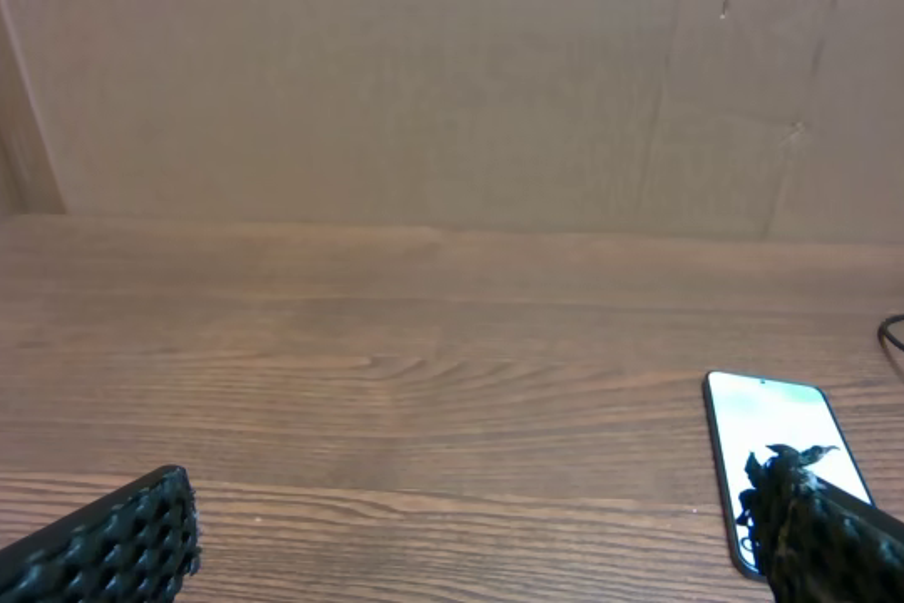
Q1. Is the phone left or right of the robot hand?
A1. right

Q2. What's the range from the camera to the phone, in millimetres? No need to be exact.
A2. 348

